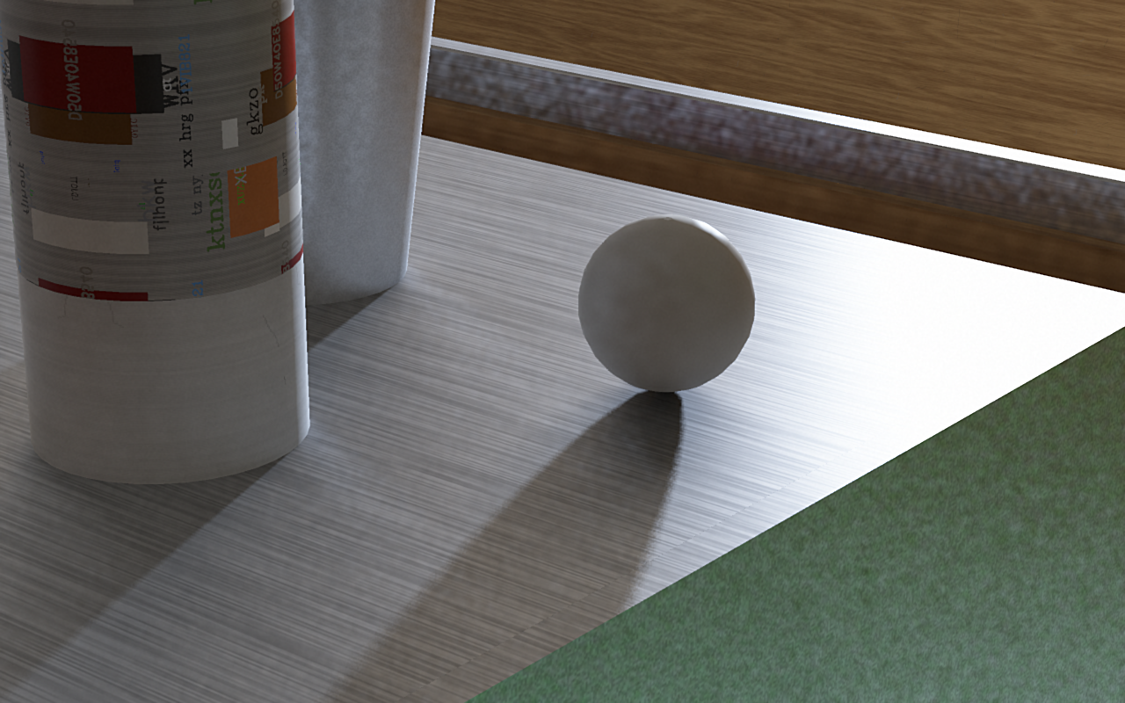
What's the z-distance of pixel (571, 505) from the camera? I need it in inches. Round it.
About 20 inches.

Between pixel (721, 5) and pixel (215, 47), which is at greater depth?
Pixel (721, 5).

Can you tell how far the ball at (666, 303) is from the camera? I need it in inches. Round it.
About 21 inches.

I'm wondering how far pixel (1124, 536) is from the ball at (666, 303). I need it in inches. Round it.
About 6 inches.

